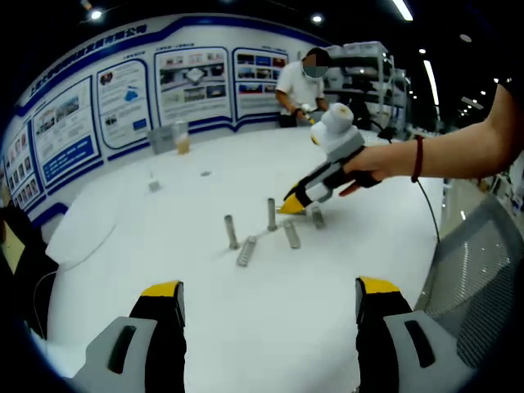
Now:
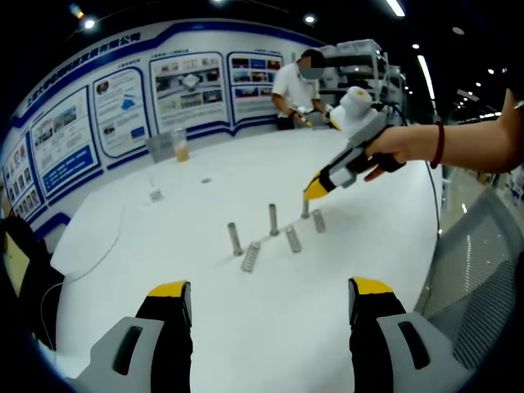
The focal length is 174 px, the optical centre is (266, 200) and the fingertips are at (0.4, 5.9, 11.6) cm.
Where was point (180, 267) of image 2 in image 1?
[175, 259]
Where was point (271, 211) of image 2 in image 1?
[269, 206]
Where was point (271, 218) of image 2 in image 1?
[269, 212]
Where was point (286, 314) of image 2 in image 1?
[283, 312]
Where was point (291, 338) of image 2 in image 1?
[287, 337]
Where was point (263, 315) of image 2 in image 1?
[258, 312]
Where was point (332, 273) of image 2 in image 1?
[331, 271]
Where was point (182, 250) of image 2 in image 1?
[178, 242]
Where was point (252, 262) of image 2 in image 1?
[247, 256]
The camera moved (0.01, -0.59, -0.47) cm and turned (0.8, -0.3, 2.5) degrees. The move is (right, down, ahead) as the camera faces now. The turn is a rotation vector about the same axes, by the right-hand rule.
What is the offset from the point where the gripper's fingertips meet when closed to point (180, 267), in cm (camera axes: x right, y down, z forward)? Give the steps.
Same point in image 1: (175, 259)
Lens distortion: too large to triangulate
Estimated depth ≈ 24.3 cm
Right of the camera ≈ -13.9 cm
Down from the camera ≈ 10.8 cm
Offset = (right, down, depth) - fingertips = (-13.9, 10.8, 24.3) - (0.4, 5.9, 11.6) = (-14.3, 4.9, 12.7) cm
Between the fingers? no
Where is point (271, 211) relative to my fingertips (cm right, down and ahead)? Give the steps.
Same point in image 1: (269, 206)
Lens distortion: small
With the camera's turn undone = (269, 206) rotated by (-0.8, 0.3, -2.5) degrees = (270, 208)
Parallax in y = 208 - 211 = -3 px, too small to triangulate
Estimated depth ≈ 27.4 cm
Right of the camera = (x - centre x) · depth / focal length = (271 - 266) · 27.4 / 174 = 0.8 cm
Down from the camera = (y - centre y) · depth / focal length = (211 - 200) · 27.4 / 174 = 1.7 cm
Offset = (right, down, depth) - fingertips = (0.8, 1.7, 27.4) - (0.4, 5.9, 11.6) = (0.4, -4.2, 15.8) cm
Between the fingers? no
